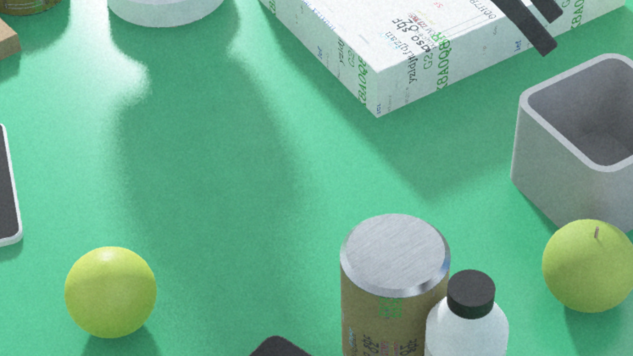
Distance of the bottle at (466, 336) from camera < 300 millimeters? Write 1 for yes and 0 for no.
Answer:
0
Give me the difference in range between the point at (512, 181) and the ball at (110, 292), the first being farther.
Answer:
~145 millimeters.
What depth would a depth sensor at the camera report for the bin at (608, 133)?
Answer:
~1024 millimeters.
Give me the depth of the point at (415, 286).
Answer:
~776 millimeters.
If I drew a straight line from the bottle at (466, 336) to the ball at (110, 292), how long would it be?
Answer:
~257 millimeters.
